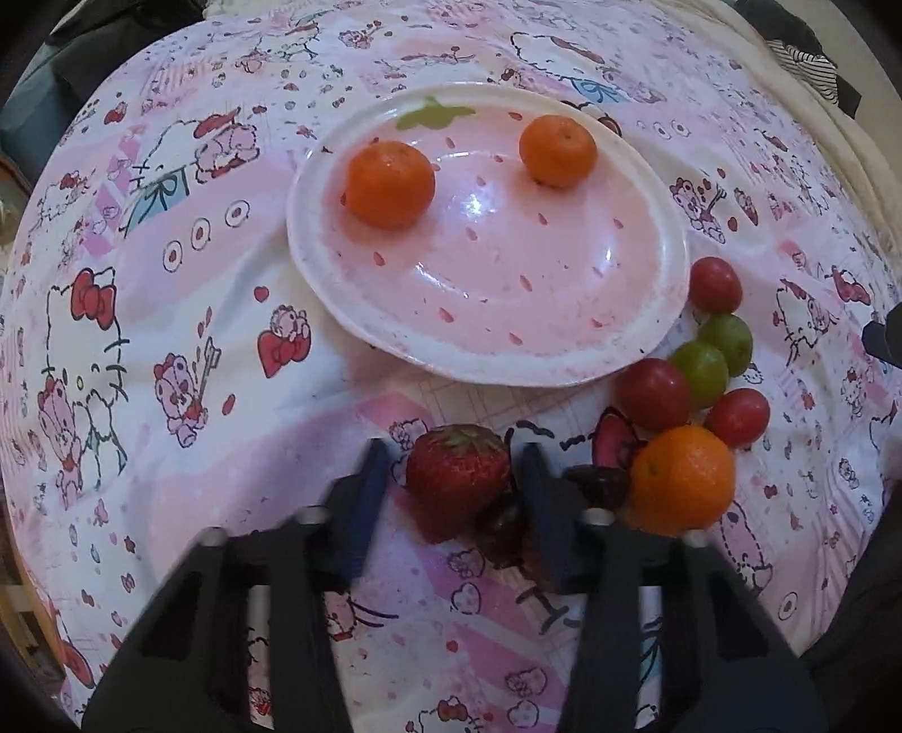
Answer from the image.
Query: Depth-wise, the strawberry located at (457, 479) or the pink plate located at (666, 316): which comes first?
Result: strawberry
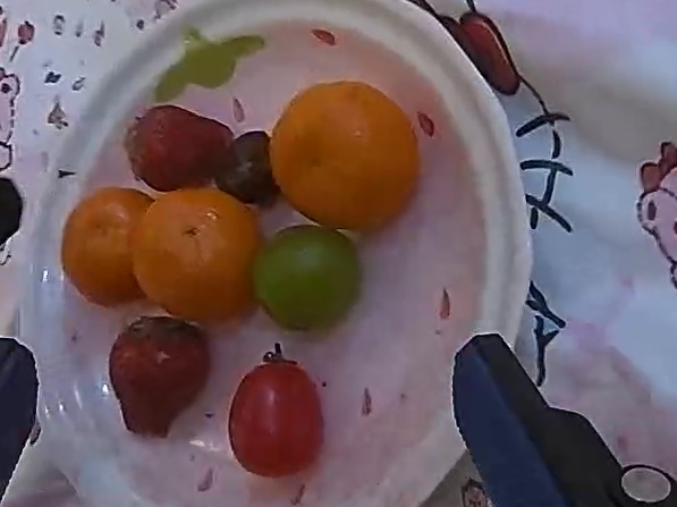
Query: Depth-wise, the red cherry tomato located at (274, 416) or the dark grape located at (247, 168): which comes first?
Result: red cherry tomato
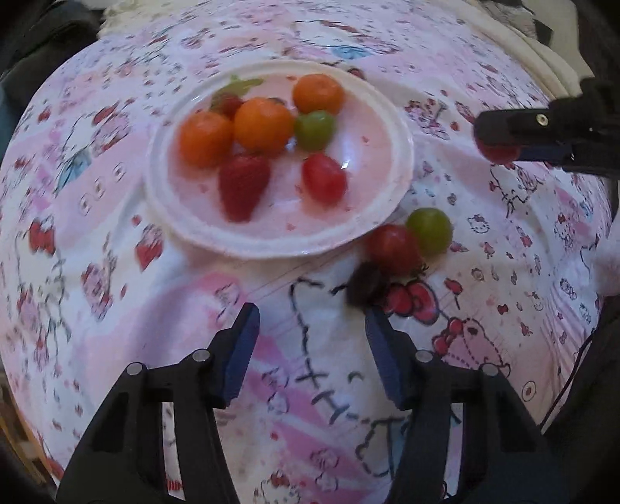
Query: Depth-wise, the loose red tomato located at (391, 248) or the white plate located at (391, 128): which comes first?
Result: loose red tomato
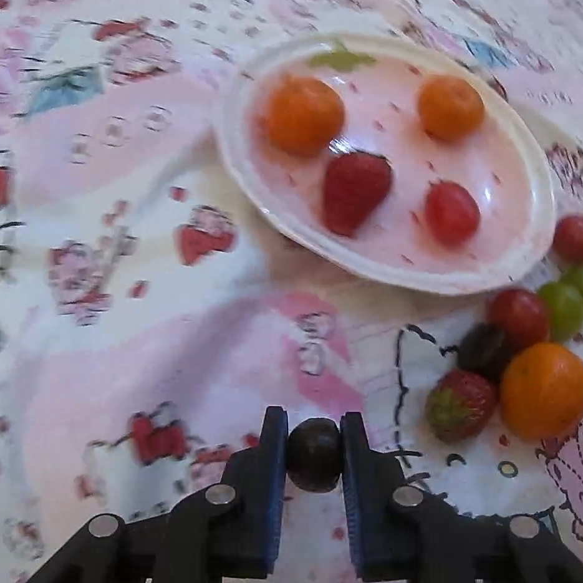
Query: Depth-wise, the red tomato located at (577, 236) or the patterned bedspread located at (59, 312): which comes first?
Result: patterned bedspread
